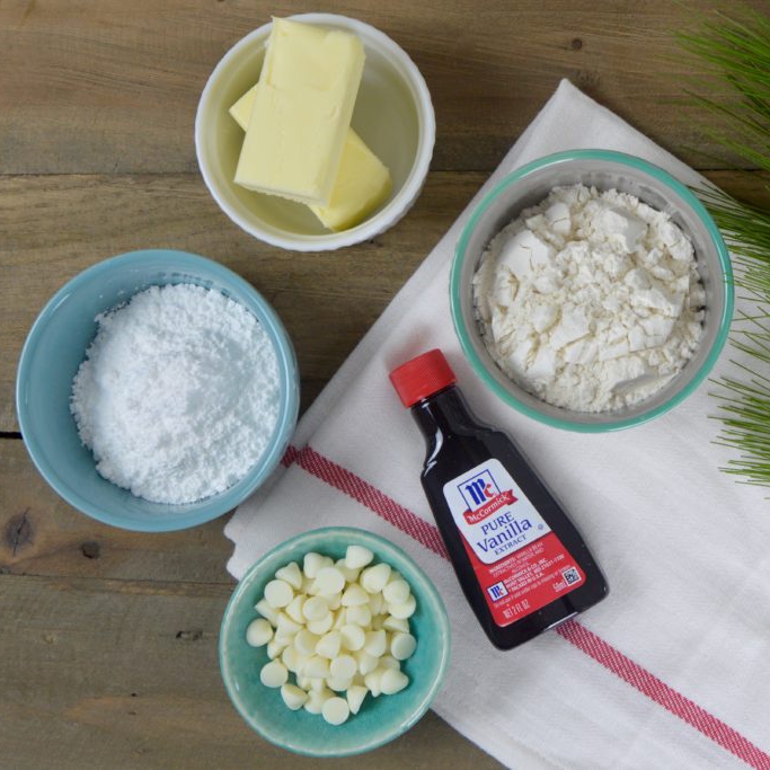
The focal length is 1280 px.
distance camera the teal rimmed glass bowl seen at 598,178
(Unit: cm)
approximately 50.0 centimetres
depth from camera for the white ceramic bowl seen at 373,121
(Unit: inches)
approximately 20.8 inches
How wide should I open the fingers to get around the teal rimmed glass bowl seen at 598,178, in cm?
approximately 10.8 centimetres
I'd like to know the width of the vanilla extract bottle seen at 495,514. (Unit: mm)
approximately 46 millimetres
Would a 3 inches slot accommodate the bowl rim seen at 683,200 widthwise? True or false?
false
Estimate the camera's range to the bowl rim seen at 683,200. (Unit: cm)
approximately 48.6 centimetres
